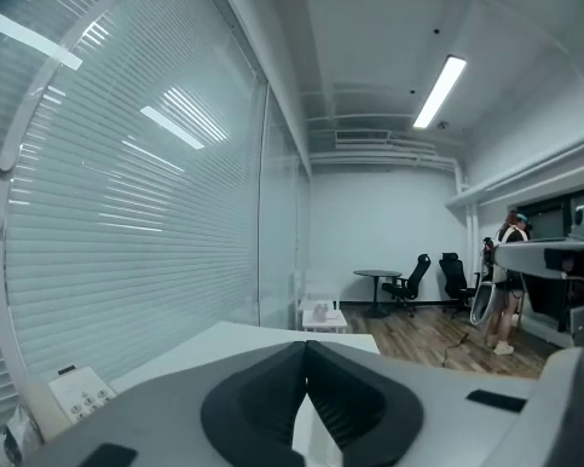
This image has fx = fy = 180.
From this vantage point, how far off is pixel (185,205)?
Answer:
It's about 57.5cm away.
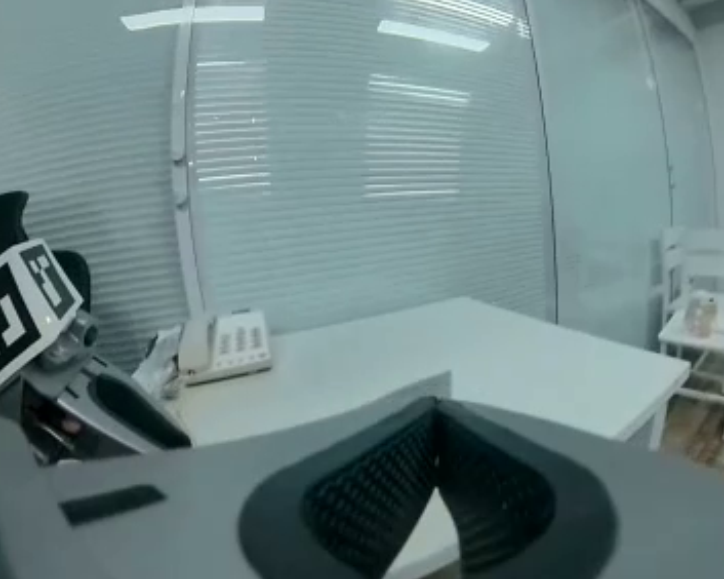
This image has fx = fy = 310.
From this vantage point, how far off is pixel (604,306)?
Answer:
It's about 103.2cm away.
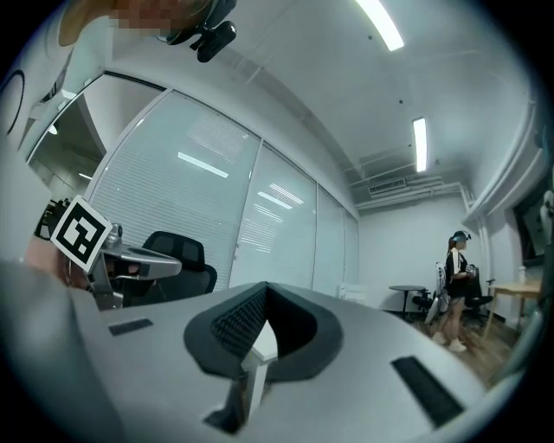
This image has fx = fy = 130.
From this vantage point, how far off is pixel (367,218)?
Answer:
It's about 307.8cm away.
